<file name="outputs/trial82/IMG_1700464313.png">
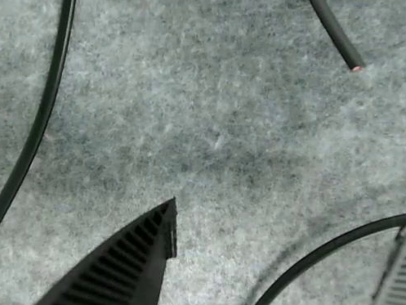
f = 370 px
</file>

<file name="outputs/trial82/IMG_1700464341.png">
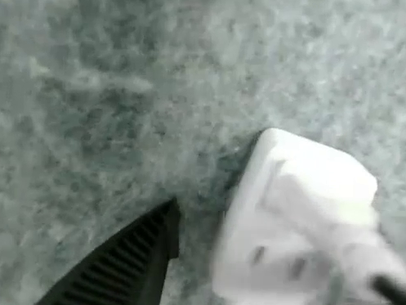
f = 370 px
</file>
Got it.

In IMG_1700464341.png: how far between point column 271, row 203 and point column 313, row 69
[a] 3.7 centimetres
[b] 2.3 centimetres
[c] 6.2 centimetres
[a]

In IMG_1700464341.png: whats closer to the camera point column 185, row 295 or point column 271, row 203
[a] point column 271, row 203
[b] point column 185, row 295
[a]

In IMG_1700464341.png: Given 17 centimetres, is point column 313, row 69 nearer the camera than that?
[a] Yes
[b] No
[a]

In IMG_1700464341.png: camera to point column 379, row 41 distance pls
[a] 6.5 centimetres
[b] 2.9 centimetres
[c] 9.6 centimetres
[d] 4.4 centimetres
[c]

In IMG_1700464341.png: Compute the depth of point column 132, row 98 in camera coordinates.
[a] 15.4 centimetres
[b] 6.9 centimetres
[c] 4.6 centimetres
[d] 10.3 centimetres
[d]

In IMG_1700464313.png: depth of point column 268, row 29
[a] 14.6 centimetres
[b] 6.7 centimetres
[a]

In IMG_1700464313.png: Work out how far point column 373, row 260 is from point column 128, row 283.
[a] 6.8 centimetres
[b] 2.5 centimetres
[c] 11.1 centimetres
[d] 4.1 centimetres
[c]

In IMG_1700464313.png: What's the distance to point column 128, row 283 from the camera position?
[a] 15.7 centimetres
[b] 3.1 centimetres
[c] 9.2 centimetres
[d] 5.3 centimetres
[c]

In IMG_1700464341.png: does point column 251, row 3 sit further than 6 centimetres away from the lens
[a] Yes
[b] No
[a]

